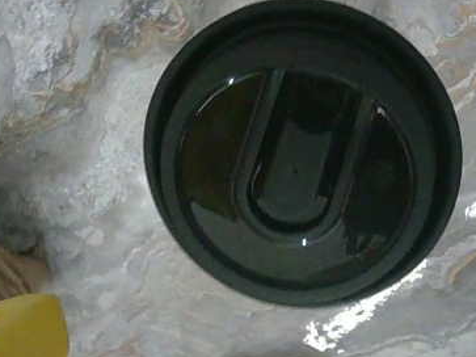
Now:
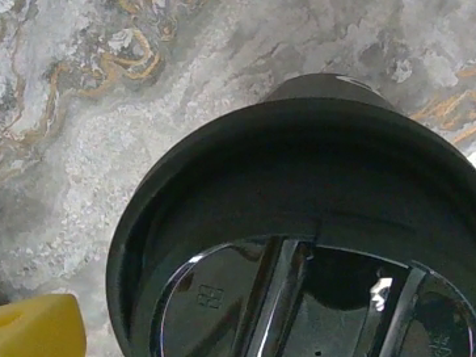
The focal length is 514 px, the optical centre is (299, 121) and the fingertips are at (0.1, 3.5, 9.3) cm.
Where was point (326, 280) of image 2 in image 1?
[303, 108]
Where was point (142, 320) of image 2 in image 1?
[170, 138]
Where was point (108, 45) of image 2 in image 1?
[149, 12]
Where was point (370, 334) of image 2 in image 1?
[334, 155]
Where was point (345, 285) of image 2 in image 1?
[317, 113]
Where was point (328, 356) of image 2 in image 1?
[303, 173]
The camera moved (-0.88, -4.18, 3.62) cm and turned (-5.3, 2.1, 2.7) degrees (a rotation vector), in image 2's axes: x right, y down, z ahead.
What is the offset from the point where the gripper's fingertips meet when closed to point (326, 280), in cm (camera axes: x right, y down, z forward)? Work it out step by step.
In image 1: (303, 108)
Lens distortion: small
Corrected for the turn = (303, 108) rotated by (5.3, -2.1, -2.7) degrees = (282, 60)
Shift in y = 60 − 280 = -220 px
Pixels from centre = 60 − 121 = -61 px
Depth = (focal length × move down − pixels from centre × move ahead) ÷ shift = (514 × (-4.18) − (-61) × 3.62) ÷ (-220) = (-2148.52 − (-220.82)) ÷ (-220) = -1927.7 ÷ (-220) = 8.8 cm
Right of the camera = (x − centre x) × depth ÷ focal length = (326 − 299) × 8.8 ÷ 514 = 0.5 cm
Down from the camera = (y − centre y) × depth ÷ focal length = (280 − 121) × 8.8 ÷ 514 = 2.7 cm
Offset = (right, down, depth) − fingertips = (0.5, 2.7, 8.8) − (0.1, 3.5, 9.3) = (0.4, -0.8, -0.5) cm
Would the fingertips close on that exact spot? yes
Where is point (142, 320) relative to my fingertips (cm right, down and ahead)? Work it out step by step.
In image 1: (170, 138)
Lens distortion: small
Corrected for the turn = (170, 138) rotated by (5.3, -2.1, -2.7) degrees = (150, 97)
Shift in y = 97 − 320 = -223 px
Pixels from centre = 97 − 121 = -24 px
Depth = (focal length × move down − pixels from centre × move ahead) ÷ shift = (514 × (-4.18) − (-24) × 3.62) ÷ (-223) = (-2148.52 − (-86.88)) ÷ (-223) = -2061.64 ÷ (-223) = 9.2 cm
Right of the camera = (x − centre x) × depth ÷ focal length = (142 − 299) × 9.2 ÷ 514 = -2.8 cm
Down from the camera = (y − centre y) × depth ÷ focal length = (320 − 121) × 9.2 ÷ 514 = 3.6 cm
Offset = (right, down, depth) − fingertips = (-2.8, 3.6, 9.2) − (0.1, 3.5, 9.3) = (-2.9, 0.1, -0.1) cm
Would the fingertips close on that exact spot? maybe
